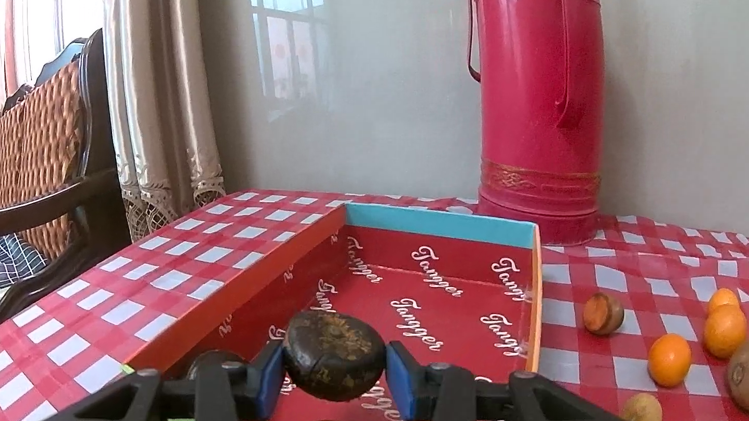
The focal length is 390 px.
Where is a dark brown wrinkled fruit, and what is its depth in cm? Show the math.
Position in the image: (336, 356)
Edges: (284, 345), (383, 367)
Size in the image = √((383 − 284)² + (367 − 345)²) = 101 px
Actual size ≈ 3.4 cm
Distance = focal length × actual size ÷ size in the image = 390 × 3.4 ÷ 101 = 13.1 cm
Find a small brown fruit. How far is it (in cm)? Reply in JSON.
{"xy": [601, 312], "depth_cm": 21.3}
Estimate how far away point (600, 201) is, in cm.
43.3
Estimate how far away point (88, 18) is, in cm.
86.0
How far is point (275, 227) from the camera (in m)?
0.46
